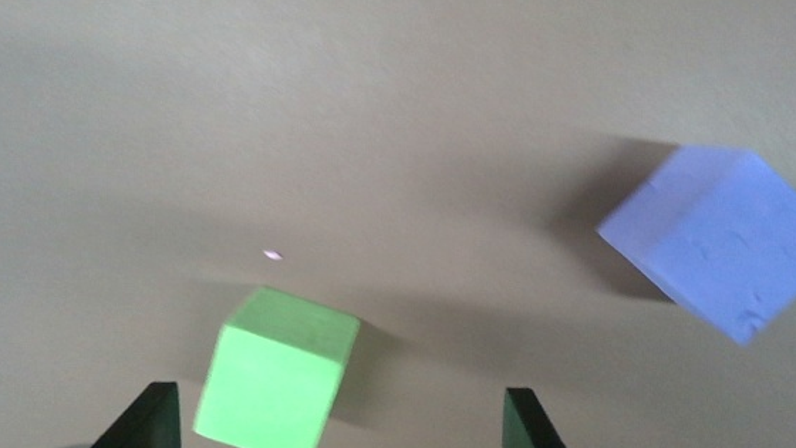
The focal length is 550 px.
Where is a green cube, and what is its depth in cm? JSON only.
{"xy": [276, 376], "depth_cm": 25.5}
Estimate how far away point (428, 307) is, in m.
0.303
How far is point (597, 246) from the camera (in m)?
0.289
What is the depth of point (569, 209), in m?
0.287
